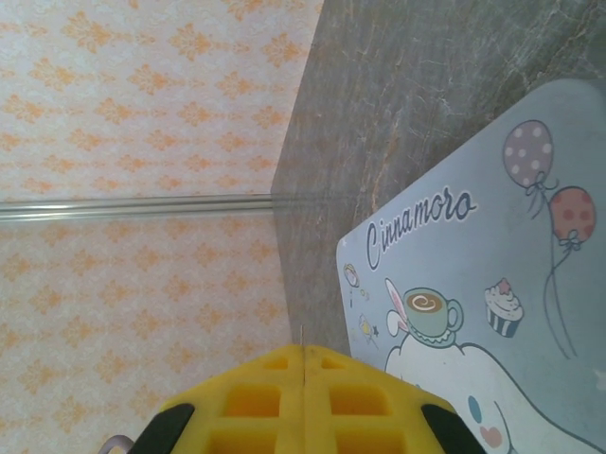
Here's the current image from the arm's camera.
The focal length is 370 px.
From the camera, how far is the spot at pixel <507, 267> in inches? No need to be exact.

4

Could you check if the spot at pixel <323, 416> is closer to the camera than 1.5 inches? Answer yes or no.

no

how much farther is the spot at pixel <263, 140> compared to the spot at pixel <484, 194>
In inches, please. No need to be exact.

23

